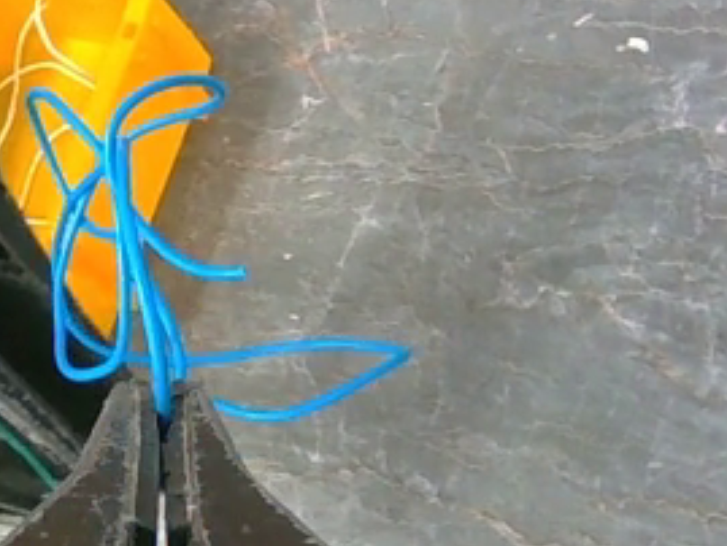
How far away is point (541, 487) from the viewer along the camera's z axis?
1.259 feet

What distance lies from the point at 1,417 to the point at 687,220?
26.9cm

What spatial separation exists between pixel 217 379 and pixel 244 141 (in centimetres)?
10.4

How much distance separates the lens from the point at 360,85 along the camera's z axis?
1.468ft

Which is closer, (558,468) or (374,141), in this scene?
(558,468)

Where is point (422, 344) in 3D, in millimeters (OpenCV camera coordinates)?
(21, 27, 409)

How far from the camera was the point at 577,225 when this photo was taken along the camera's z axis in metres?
0.409

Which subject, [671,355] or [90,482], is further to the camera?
[671,355]

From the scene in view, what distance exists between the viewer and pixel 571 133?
41.9 cm

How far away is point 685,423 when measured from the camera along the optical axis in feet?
1.244

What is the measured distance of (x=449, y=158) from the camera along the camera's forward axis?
42.8 centimetres

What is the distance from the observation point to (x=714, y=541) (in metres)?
0.366

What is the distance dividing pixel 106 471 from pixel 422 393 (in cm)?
30.1

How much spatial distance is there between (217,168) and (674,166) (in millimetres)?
180

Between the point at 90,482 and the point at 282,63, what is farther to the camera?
the point at 282,63

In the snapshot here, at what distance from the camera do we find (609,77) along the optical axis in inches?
16.62

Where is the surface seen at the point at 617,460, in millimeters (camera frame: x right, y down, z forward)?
(85, 64, 381)

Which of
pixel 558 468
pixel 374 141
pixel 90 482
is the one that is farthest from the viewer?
pixel 374 141

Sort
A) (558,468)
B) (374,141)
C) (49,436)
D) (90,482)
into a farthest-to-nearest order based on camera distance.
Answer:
1. (374,141)
2. (558,468)
3. (49,436)
4. (90,482)

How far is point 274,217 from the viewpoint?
0.439 metres

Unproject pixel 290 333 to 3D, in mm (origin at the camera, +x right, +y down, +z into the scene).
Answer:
(-30, 24, 423)

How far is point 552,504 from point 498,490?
0.73 inches

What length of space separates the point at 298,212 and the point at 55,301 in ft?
0.674
